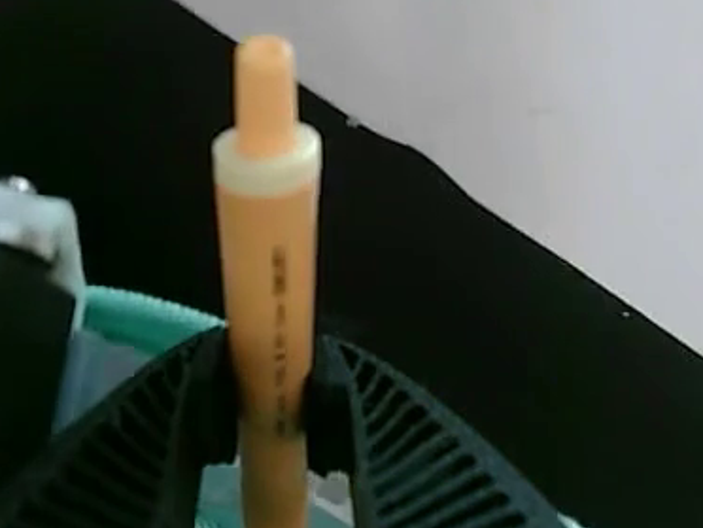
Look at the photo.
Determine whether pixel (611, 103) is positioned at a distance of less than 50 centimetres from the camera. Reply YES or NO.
YES.
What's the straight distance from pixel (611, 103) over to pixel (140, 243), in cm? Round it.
Roughly 23 centimetres.
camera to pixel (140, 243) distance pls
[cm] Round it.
Roughly 42 centimetres.
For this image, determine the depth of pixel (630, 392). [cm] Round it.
Roughly 41 centimetres.
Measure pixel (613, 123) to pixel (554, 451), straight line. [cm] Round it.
Roughly 15 centimetres.
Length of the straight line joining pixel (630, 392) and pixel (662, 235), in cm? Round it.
Roughly 8 centimetres.
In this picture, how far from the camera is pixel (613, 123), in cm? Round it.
Roughly 36 centimetres.
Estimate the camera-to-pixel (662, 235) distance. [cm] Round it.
Roughly 38 centimetres.
